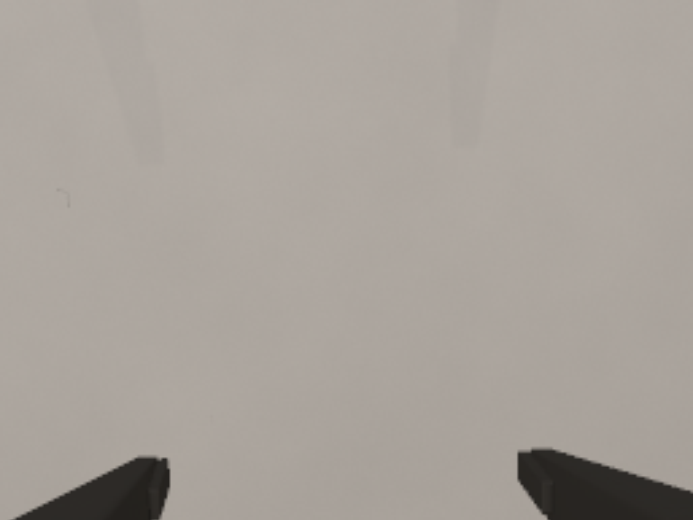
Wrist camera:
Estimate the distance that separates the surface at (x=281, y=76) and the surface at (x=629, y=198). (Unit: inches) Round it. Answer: 3 in
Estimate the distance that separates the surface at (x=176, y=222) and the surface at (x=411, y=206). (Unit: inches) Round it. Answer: 2 in
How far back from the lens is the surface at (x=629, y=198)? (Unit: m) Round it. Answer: 0.20 m
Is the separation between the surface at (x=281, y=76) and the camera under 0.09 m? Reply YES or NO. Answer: NO
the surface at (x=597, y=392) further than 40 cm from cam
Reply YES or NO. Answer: NO
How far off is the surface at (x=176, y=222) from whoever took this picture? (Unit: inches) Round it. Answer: 8 in
